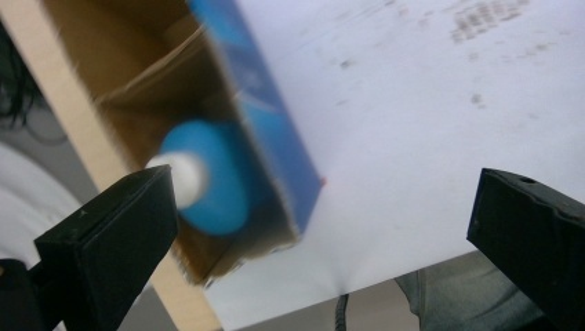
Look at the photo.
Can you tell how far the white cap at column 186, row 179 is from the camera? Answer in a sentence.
From where the picture was taken, the white cap at column 186, row 179 is about 17.5 cm away.
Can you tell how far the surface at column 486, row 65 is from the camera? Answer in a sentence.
From where the picture was taken, the surface at column 486, row 65 is about 30.9 cm away.
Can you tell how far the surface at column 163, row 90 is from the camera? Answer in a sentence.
From where the picture was taken, the surface at column 163, row 90 is about 24.2 cm away.
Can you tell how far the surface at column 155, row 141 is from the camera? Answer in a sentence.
From where the picture was taken, the surface at column 155, row 141 is about 25.1 cm away.
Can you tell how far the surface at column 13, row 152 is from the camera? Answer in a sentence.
From where the picture was taken, the surface at column 13, row 152 is about 118.7 cm away.
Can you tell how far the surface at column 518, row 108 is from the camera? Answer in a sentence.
From where the picture was taken, the surface at column 518, row 108 is about 31.1 cm away.
